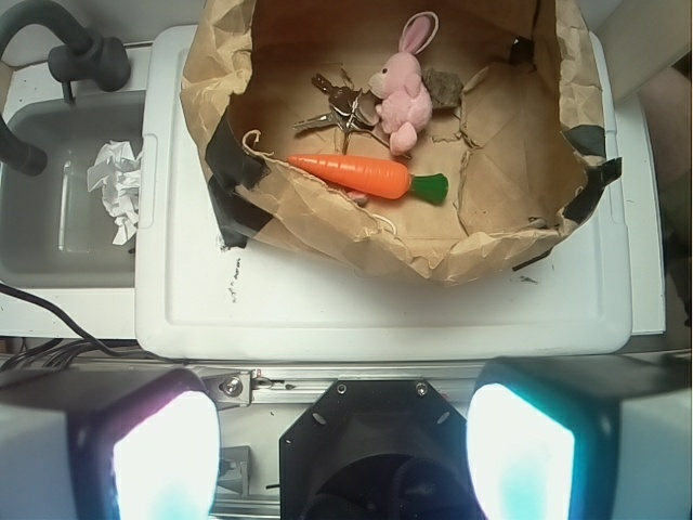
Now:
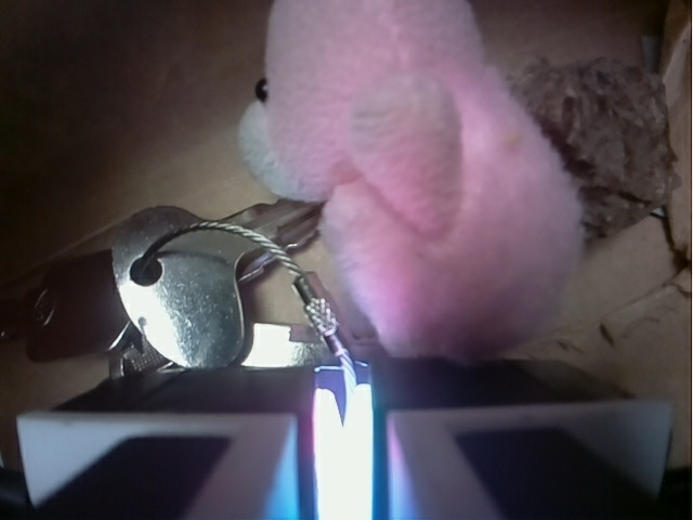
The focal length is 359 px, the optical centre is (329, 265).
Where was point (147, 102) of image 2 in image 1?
[350, 43]
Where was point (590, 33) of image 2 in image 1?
[466, 72]
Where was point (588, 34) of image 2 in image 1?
[465, 72]
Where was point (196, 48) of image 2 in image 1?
[368, 36]
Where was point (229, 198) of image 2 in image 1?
[361, 75]
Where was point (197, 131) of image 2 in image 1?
[359, 56]
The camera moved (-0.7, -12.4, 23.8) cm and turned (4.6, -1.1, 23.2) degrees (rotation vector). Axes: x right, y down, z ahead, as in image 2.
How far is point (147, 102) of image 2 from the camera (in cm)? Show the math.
Same point in image 1: (350, 43)
Lens distortion: too large to triangulate
Depth ≈ 7.8 cm
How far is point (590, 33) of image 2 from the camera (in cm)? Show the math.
Same point in image 1: (466, 72)
Lens distortion: too large to triangulate
Depth ≈ 7.5 cm
